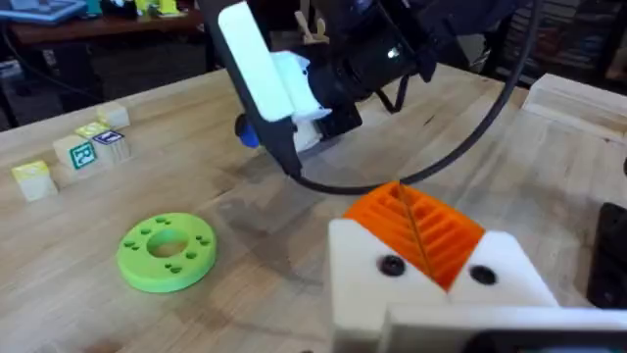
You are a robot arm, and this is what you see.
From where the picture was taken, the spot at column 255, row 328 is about 30.9 cm away.
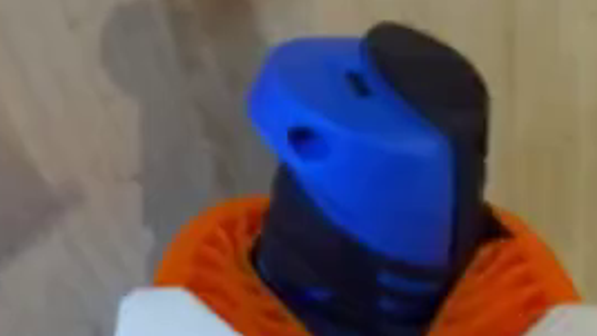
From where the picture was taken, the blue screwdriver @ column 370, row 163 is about 14.6 cm away.
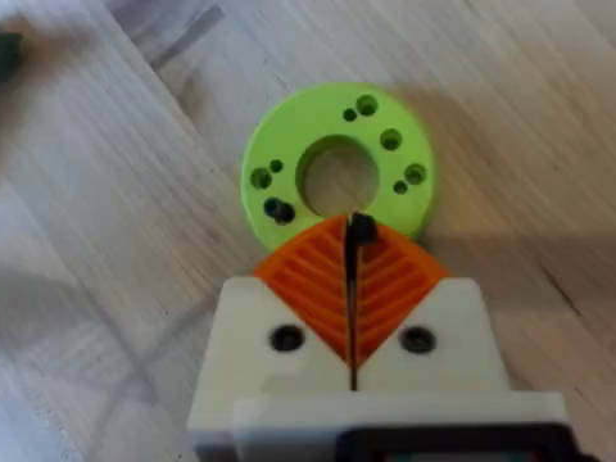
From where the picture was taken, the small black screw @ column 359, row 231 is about 19.0 cm away.
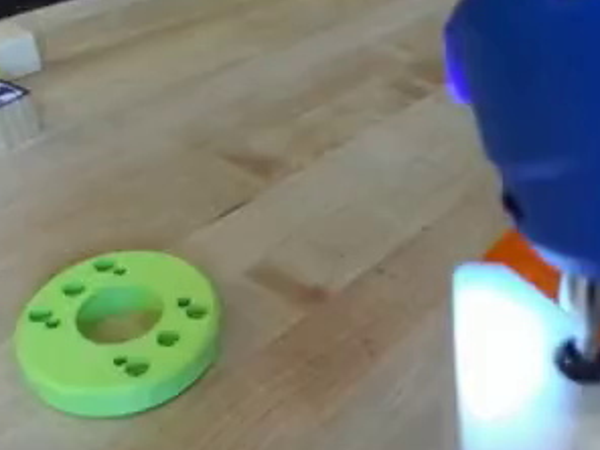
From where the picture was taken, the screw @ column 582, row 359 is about 13.1 cm away.
